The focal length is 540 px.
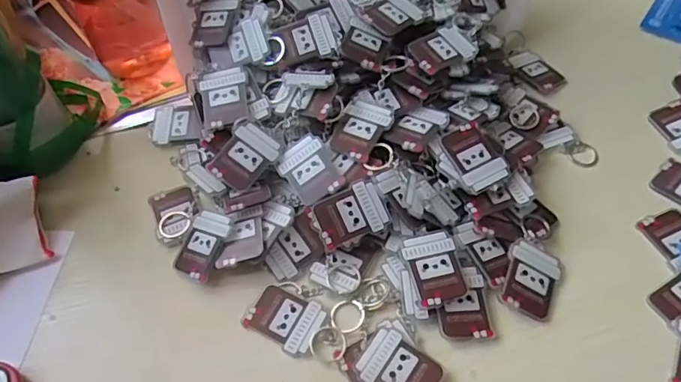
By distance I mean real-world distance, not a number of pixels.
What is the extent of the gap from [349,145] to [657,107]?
289mm

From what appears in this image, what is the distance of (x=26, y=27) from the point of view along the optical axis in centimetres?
62.6

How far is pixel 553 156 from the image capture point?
459mm

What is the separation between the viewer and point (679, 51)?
532mm

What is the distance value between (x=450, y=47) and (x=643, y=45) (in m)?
0.230

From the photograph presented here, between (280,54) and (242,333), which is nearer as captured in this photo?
(242,333)

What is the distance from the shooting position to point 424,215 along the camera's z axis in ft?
1.286

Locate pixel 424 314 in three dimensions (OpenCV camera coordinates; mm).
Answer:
(58, 85, 369)

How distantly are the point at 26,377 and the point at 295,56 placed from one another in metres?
0.313

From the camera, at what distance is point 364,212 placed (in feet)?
1.316

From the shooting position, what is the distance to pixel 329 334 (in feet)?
1.211

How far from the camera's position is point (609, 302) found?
1.236 feet

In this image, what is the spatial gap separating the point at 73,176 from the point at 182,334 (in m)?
0.197

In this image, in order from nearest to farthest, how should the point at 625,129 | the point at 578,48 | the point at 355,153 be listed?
the point at 355,153 < the point at 625,129 < the point at 578,48

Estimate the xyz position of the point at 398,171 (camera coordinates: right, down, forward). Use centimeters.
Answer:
(4.5, -1.5, 41.1)

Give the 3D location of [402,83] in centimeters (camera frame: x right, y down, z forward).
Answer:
(5.2, -9.0, 45.0)

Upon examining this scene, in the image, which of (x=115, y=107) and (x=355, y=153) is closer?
(x=355, y=153)

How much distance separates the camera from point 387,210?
403 mm

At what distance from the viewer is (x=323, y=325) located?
14.69 inches

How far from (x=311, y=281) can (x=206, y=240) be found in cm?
8.6

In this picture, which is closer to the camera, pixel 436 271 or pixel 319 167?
pixel 436 271

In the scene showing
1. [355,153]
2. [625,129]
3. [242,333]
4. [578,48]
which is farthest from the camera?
[578,48]

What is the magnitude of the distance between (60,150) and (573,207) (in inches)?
17.14
